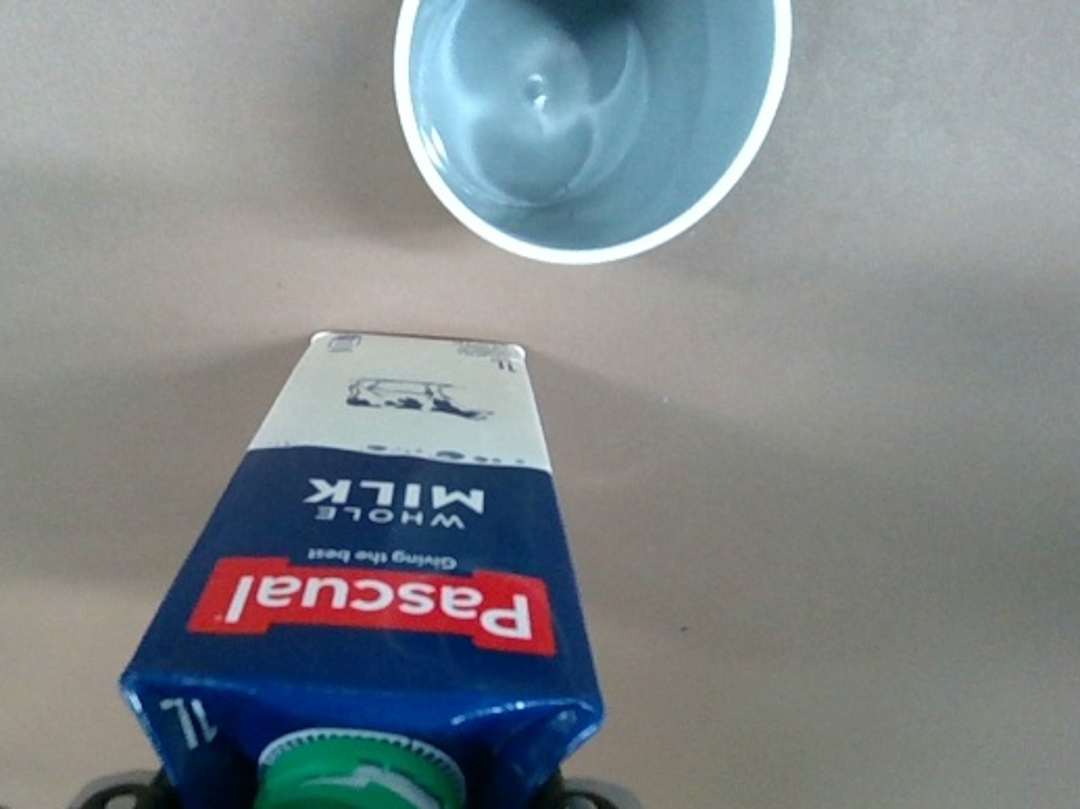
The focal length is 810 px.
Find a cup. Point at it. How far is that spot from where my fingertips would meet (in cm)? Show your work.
Where the fingertips would meet: at (372, 764), depth ≈ 16.4 cm
Cup: at (591, 94), depth ≈ 25.4 cm
Ahead = object depth - fingertip depth = 25.4 - 16.4 = 9.0 cm
Right of the fingertips ≈ 6.3 cm
Down from the fingertips ≈ -17.7 cm
Distance = √(ahead² + right² + down²) = √(9.0² + 6.3² + (-17.7)²) = 20.8 cm
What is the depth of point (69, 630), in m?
0.33
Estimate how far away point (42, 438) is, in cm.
30.1
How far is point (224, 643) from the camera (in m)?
0.12
